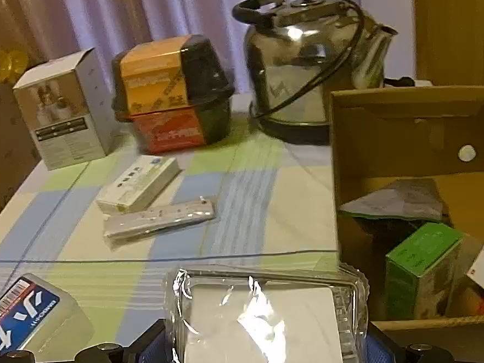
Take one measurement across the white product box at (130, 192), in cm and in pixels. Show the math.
Physical size ≈ 13.2 cm
Endpoints: (105, 214), (172, 157)
Apparent size = sqrt((172 - 105)^2 + (214 - 157)^2) = 88 px
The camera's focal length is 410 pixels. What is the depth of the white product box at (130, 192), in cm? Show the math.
Distance from the camera = focal length * physical size / apparent size = 410 * 13.2 / 88 = 61.5 cm
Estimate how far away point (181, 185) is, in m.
0.60
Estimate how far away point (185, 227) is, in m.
0.52
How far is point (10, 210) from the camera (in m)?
0.64
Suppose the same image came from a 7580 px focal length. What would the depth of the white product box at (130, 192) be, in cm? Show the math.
Distance from the camera = focal length * physical size / apparent size = 7580 * 13.2 / 88 = 1137.0 cm
